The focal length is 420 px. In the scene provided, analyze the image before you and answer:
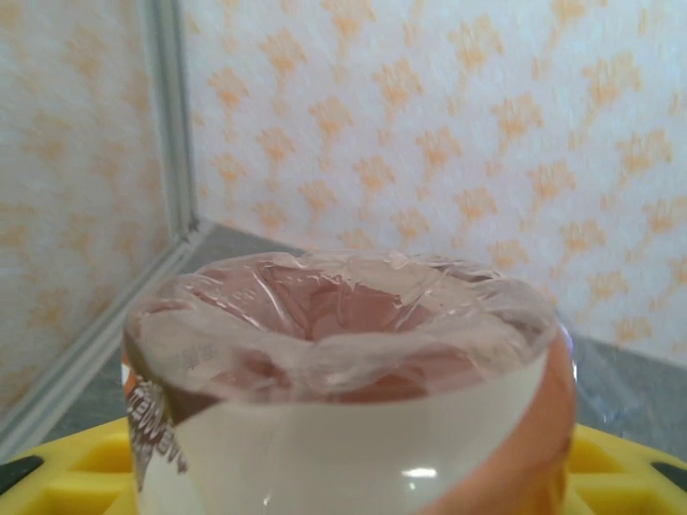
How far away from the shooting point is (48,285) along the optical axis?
1.573ft

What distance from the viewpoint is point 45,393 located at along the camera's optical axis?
47.9 cm

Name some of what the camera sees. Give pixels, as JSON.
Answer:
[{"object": "crumpled bottle", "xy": [344, 321]}]

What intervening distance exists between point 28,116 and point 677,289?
77.9 centimetres

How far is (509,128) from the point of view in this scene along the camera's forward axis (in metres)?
0.49

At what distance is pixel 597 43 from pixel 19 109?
1.814 feet

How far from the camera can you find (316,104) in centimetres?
53.7

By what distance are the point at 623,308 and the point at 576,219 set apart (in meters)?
0.17

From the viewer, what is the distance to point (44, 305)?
48.1 centimetres

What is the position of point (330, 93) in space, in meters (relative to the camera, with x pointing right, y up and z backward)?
(-0.010, 0.204, -0.523)

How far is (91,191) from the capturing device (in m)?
0.50

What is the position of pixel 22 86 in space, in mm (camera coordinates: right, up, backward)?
(-282, 154, -373)

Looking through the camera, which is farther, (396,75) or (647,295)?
(647,295)

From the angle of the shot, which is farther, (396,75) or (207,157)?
(207,157)

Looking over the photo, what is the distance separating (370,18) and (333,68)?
2.75 inches

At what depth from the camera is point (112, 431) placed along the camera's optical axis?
0.235 feet

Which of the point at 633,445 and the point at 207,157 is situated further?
the point at 207,157

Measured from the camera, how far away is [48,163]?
0.43 meters
